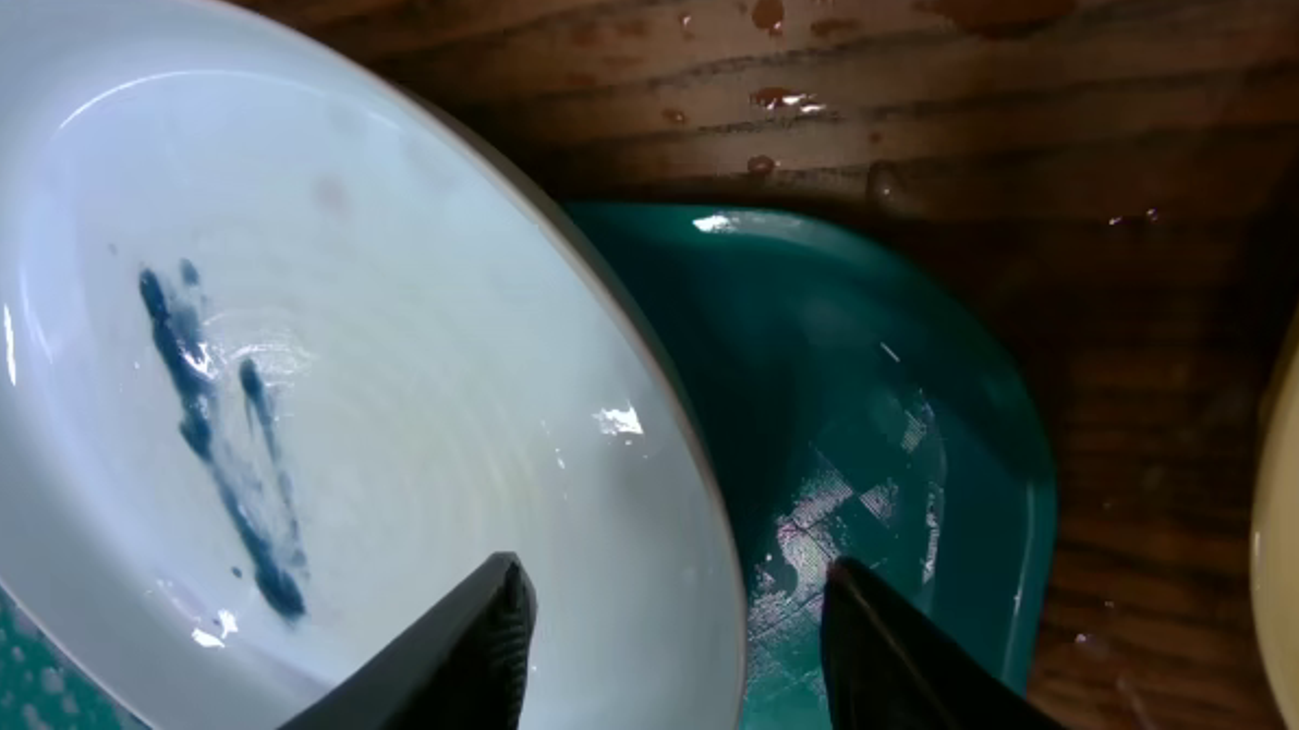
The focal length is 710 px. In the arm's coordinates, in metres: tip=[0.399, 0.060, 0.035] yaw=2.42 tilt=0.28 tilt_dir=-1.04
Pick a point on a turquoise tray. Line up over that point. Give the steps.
Turquoise tray: at (859, 399)
Spot straight below the gripper: (728, 452)
Gap right in the image ≈ 0.022 m
Gap up in the image ≈ 0.014 m
Image right, in the arm's axes = (cos(yaw), sin(yaw)) = (cos(2.42), sin(2.42)) = (-0.751, 0.661)
Image up, in the arm's axes = (-sin(yaw), cos(yaw)) = (-0.661, -0.751)
Move = gap right · image right + gap up · image up = 0.022 · (-0.751, 0.661) + 0.014 · (-0.661, -0.751) = (-0.026, 0.004) m
Target = tip + move = (0.399, 0.060) + (-0.026, 0.004) = (0.373, 0.064) m
Length of the move = √((-0.026)² + 0.004²) = 0.026 m
Lined up to begin with (within 0.02 m)? 0.026 ≥ 0.02, so no
